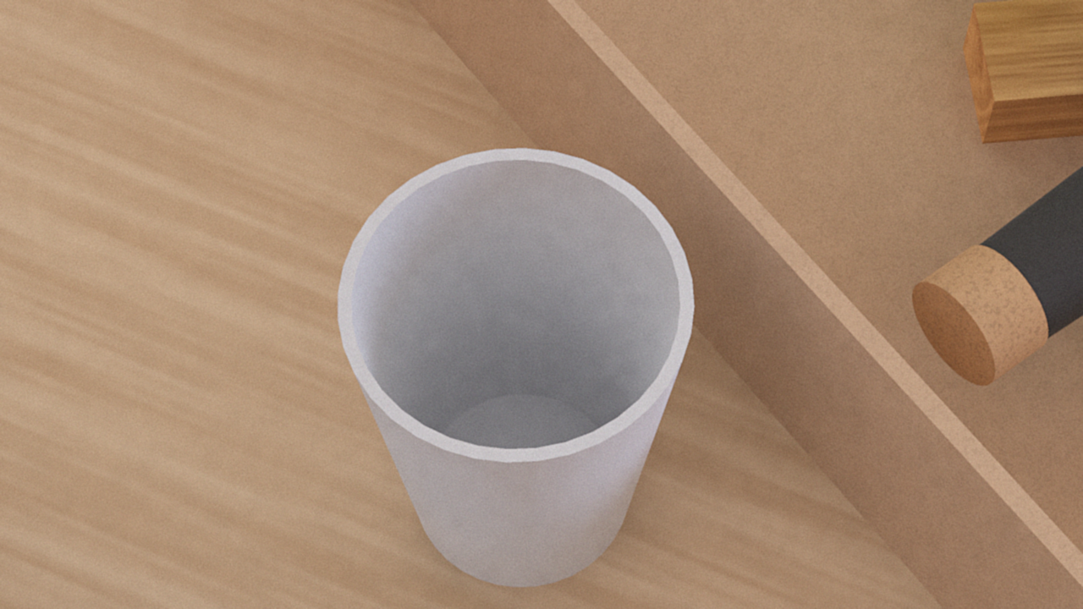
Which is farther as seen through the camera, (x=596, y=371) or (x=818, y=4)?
(x=818, y=4)

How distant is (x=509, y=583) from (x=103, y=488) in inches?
4.21

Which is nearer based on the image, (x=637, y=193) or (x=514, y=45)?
(x=637, y=193)

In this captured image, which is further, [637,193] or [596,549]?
[596,549]

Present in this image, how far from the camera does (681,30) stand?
2.274ft

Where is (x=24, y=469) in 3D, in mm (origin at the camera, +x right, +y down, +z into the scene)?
(-132, 42, 634)

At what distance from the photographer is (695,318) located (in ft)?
2.128

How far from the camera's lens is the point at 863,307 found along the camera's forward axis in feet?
2.137

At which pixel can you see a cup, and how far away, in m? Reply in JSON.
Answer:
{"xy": [517, 353], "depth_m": 0.623}

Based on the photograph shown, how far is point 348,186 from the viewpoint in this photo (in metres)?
0.673

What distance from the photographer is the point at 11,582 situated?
62.0cm

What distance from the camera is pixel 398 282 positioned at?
573mm

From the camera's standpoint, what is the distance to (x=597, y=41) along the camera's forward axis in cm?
60.5

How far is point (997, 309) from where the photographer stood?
0.592m

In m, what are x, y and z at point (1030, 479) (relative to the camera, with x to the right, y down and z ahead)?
(0.123, 0.044, 0.628)

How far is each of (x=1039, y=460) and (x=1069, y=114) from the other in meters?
0.098

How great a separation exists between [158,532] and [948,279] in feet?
0.677

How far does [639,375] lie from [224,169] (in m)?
0.148
